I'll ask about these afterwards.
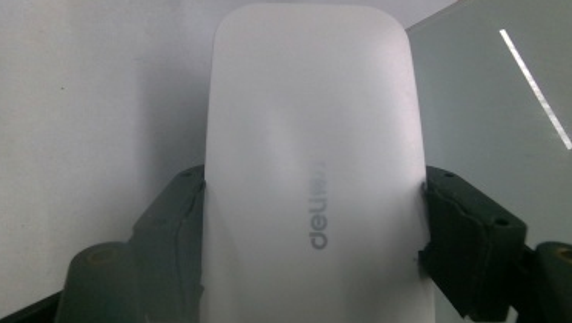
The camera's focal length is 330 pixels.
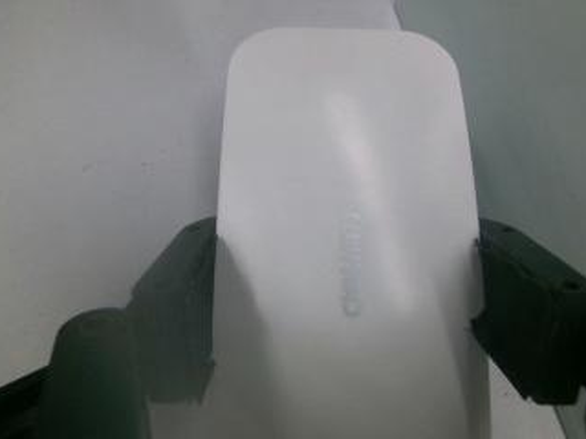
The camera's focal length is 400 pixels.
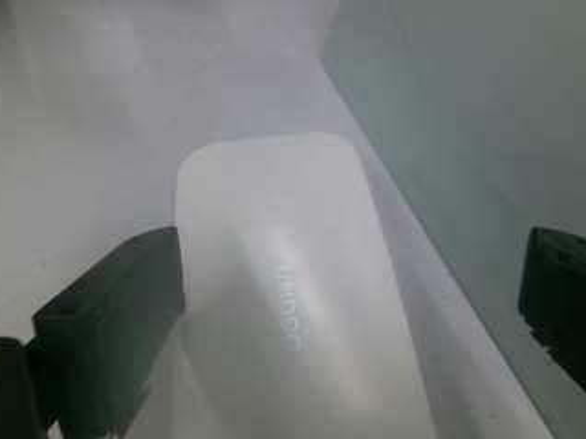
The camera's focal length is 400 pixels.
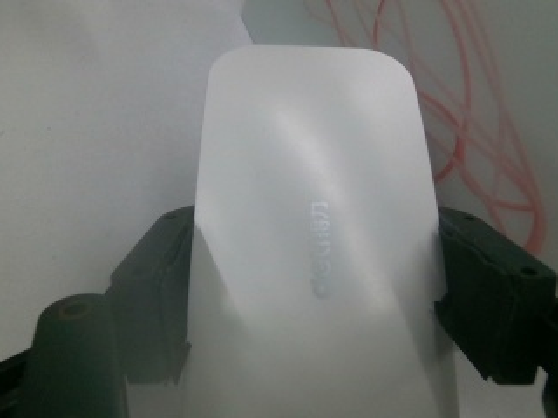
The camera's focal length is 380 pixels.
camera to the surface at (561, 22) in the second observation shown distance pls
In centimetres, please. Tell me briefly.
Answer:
About 11.4 centimetres.
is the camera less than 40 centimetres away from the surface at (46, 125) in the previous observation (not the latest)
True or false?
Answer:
true
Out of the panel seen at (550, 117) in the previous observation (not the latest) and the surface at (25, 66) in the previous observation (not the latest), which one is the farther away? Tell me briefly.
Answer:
My answer is the surface at (25, 66) in the previous observation (not the latest).
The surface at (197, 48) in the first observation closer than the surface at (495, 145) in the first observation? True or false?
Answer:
false
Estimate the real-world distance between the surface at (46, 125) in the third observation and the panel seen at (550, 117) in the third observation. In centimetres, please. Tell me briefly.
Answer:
My estimate is 19.2 centimetres.
